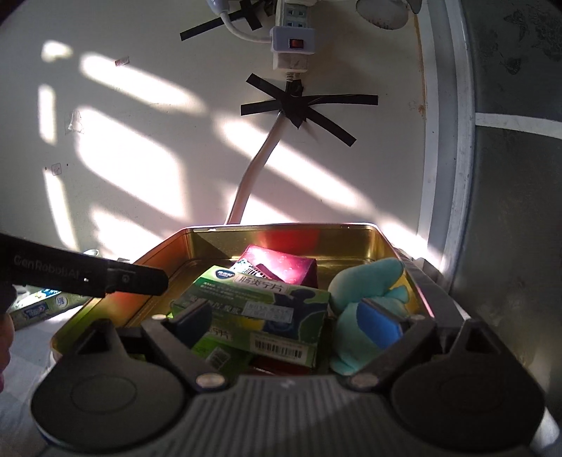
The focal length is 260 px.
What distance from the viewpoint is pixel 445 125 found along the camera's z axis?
0.368 m

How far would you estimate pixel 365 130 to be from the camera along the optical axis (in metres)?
0.408

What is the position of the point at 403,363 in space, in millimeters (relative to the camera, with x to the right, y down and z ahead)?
(32, 34, 62)

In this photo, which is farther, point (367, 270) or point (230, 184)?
point (230, 184)

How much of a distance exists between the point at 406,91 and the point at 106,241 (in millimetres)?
650

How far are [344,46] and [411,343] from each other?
1.505 feet

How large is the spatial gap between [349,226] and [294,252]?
9.3 cm

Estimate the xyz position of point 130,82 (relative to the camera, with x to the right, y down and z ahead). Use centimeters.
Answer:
(-27.5, -27.7, 33.2)

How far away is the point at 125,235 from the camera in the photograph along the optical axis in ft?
1.451

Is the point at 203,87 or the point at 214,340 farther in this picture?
the point at 203,87

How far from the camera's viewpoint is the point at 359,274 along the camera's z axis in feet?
0.751

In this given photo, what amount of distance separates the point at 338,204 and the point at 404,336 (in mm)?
397

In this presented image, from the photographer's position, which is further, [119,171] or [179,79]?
[119,171]

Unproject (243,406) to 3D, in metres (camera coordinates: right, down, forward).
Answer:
(-0.009, 0.035, 0.046)

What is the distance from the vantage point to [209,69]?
1.135 ft

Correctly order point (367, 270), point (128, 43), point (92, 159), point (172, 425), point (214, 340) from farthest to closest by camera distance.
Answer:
point (92, 159)
point (128, 43)
point (367, 270)
point (214, 340)
point (172, 425)

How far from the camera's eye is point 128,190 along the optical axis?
409 mm

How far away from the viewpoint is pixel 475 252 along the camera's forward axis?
38.3cm

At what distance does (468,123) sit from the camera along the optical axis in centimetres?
33.2

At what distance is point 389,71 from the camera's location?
14.42 inches

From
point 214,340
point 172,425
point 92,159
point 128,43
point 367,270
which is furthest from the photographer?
point 92,159

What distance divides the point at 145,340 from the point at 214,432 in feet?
0.170

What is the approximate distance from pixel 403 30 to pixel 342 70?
168 mm
